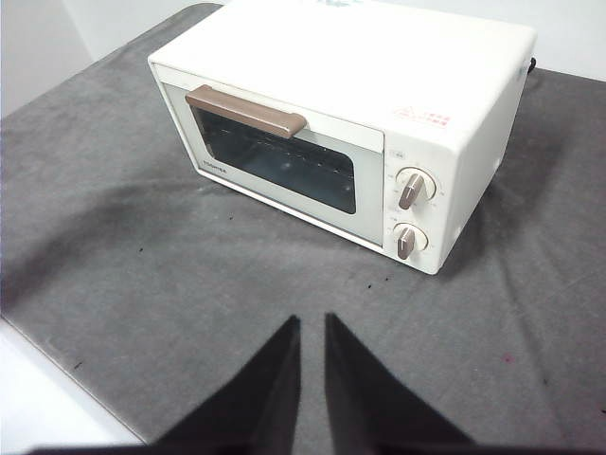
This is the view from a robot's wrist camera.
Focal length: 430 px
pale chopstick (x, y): Not visible.
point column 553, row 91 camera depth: 0.680 meters.
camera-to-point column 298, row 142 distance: 0.443 meters.
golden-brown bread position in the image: Not in frame.
